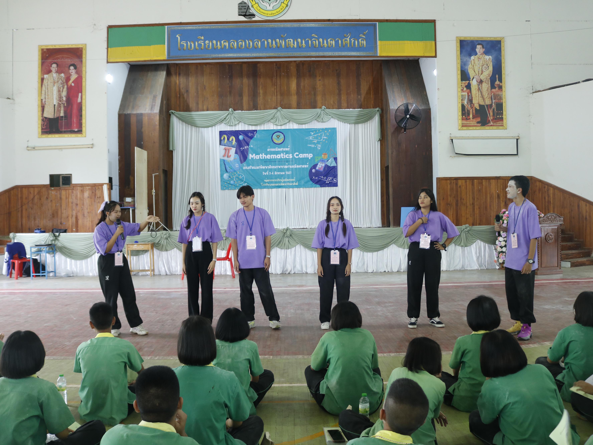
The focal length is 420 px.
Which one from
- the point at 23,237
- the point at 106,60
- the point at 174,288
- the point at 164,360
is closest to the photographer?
the point at 164,360

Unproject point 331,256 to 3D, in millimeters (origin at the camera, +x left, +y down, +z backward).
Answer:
(-363, 352, -4344)

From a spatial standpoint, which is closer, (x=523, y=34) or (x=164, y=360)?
(x=164, y=360)

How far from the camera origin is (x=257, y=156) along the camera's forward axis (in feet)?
39.0

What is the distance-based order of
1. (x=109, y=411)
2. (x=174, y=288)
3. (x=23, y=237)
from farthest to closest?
(x=23, y=237) > (x=174, y=288) > (x=109, y=411)

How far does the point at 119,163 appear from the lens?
435 inches

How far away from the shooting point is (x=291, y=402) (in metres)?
2.73

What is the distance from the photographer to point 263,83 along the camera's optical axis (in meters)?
11.9

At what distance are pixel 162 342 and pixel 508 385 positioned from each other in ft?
10.4

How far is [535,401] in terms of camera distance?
1766 millimetres

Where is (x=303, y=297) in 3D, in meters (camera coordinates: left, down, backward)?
(-0.10, 1.11, -6.17)

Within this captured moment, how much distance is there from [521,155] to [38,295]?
427 inches

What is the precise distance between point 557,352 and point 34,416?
2.71 meters

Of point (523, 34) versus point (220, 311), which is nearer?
point (220, 311)

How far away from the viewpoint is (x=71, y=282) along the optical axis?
7.85 metres

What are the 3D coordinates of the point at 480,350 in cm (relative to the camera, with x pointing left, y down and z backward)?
(-85, 59, -192)

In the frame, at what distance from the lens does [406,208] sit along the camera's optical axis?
10664 mm

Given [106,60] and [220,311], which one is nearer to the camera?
[220,311]

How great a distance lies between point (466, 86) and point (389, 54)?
2100mm

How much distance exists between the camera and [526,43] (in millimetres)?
10484

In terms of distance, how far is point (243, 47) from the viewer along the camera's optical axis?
1052cm

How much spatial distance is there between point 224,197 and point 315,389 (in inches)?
393

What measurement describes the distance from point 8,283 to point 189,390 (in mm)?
7681
